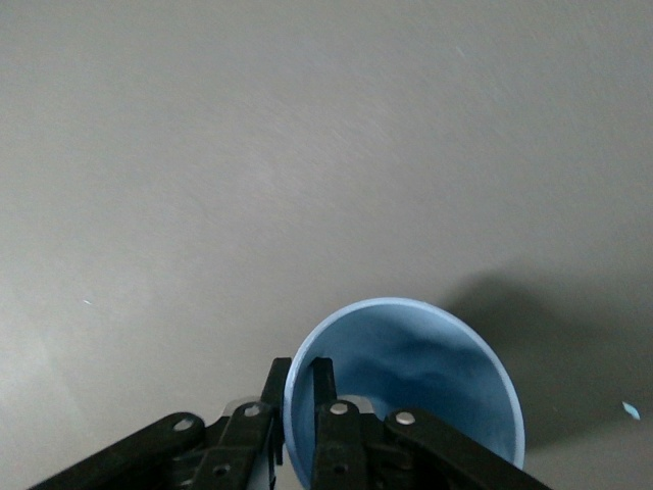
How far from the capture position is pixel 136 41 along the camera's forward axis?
250 millimetres

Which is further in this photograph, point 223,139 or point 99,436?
point 99,436

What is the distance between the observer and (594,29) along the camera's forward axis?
0.137 meters

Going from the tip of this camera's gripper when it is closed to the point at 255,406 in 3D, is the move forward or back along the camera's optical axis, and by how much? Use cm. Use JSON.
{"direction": "back", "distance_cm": 4.5}

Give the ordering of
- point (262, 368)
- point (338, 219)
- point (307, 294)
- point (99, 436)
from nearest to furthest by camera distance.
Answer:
point (338, 219) → point (307, 294) → point (262, 368) → point (99, 436)

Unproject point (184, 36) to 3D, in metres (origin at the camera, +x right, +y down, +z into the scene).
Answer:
(-0.085, -0.125, 0.230)

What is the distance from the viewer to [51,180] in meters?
0.348

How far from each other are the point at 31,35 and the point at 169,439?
351 mm

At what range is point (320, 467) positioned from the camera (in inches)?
3.41

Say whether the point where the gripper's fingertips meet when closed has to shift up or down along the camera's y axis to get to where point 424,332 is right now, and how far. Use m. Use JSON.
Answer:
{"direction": "up", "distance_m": 0.028}

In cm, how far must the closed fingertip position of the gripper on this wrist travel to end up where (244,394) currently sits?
14.5

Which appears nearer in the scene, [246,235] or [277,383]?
[277,383]

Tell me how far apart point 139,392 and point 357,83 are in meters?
0.341

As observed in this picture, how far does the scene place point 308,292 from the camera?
234 mm

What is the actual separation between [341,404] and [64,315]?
15.76 inches

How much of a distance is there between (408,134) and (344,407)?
0.121 meters

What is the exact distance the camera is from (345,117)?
0.632ft

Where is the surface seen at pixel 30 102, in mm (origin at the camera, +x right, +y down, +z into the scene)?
(-254, -124, 332)

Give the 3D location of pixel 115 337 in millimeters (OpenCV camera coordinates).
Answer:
(-198, 82, 364)

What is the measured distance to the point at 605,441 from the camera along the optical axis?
17.2 cm

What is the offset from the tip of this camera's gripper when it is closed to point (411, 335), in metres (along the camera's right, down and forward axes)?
(0.046, -0.025, 0.006)

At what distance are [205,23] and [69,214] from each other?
22.7 cm

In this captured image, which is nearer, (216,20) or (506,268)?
(506,268)

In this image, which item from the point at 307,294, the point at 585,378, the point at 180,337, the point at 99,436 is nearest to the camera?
the point at 585,378

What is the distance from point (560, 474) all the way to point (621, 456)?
0.094 ft

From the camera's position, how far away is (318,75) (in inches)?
7.63

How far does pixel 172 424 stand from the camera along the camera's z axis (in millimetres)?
110
